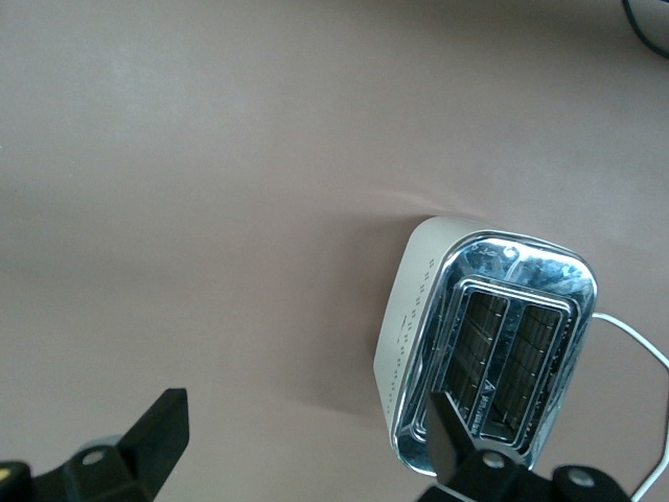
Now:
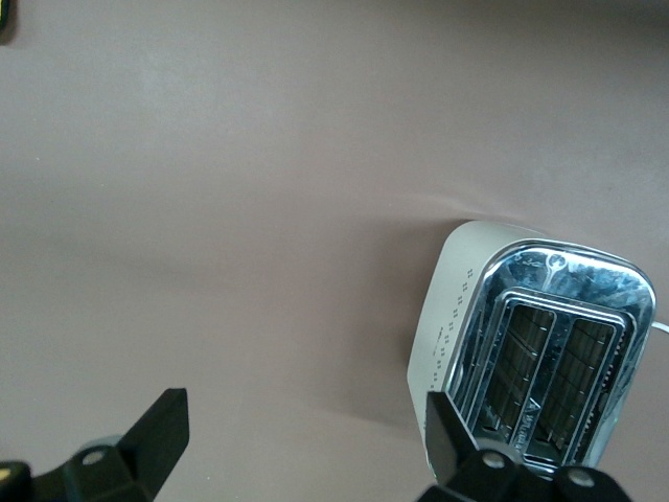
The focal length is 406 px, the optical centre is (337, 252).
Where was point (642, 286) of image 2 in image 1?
[585, 274]
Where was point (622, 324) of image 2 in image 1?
[568, 310]
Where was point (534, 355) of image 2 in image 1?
[490, 339]
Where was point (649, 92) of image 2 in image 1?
[595, 101]
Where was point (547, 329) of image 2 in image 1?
[501, 315]
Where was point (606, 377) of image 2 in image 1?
[554, 359]
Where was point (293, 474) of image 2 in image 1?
[261, 465]
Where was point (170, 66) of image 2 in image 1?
[143, 58]
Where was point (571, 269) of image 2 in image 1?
[522, 258]
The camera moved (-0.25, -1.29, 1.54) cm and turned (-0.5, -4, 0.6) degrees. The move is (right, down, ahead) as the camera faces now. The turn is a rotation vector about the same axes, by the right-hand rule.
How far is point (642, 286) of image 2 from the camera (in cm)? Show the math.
In image 1: (585, 274)
Lens distortion: small
Without the rotation = (585, 274) rotated by (0.5, 4, -0.6) degrees = (626, 269)
Shift in y = 269 − 286 = -17 px
Pixels from centre = 269 − 252 = 17 px
Depth = (focal length × move down − pixels from centre × move ahead) / shift = (406 × (-1.29) − 17 × 1.54) / (-17) = (-523.74 − 26.18) / (-17) = -549.92 / (-17) = 32.3 cm
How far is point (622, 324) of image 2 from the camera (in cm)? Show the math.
In image 1: (568, 310)
Lens distortion: small
Without the rotation = (568, 310) rotated by (0.5, 4, -0.6) degrees = (607, 306)
Shift in y = 306 − 324 = -18 px
Pixels from centre = 306 − 252 = 54 px
Depth = (focal length × move down − pixels from centre × move ahead) / shift = (406 × (-1.29) − 54 × 1.54) / (-18) = (-523.74 − 83.16) / (-18) = -606.9 / (-18) = 33.7 cm
